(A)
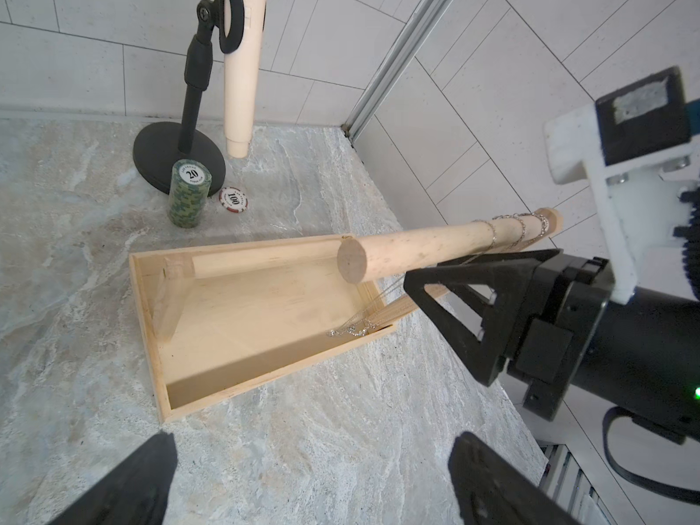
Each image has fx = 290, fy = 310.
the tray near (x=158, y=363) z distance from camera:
236 mm
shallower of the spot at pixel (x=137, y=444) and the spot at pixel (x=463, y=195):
the spot at pixel (x=137, y=444)
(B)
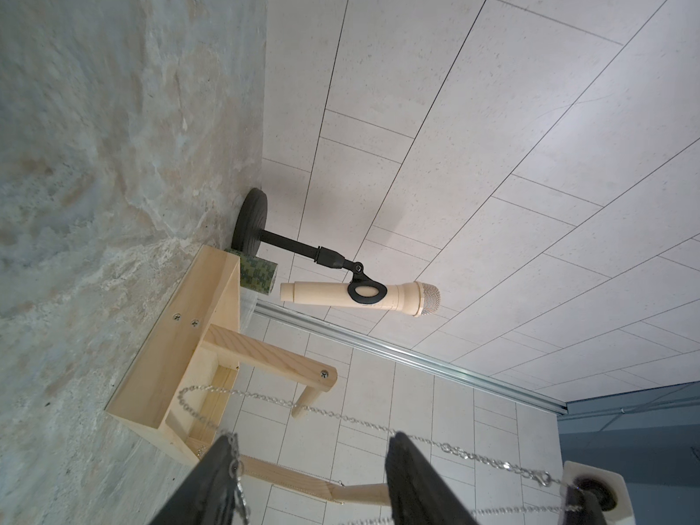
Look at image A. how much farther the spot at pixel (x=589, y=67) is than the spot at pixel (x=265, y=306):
116 mm
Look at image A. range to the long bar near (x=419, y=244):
170 mm
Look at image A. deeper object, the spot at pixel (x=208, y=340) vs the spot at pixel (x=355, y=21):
the spot at pixel (x=355, y=21)
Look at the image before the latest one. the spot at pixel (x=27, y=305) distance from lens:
218 mm
